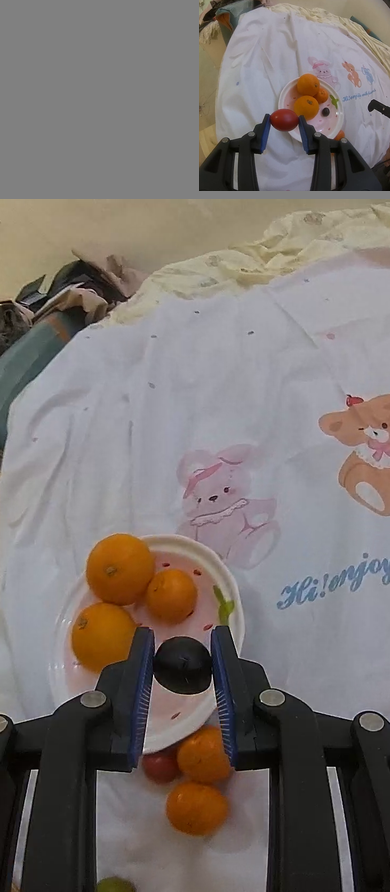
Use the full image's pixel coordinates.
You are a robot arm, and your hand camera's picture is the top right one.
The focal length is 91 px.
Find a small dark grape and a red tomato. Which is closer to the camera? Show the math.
Small dark grape: at (325, 111), depth ≈ 23.8 cm
Red tomato: at (284, 119), depth ≈ 10.2 cm
Depths: 10.2 < 23.8
Closer to the camera: red tomato
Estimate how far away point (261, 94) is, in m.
0.227
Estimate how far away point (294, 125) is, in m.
0.107
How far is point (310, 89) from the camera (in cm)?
21.8
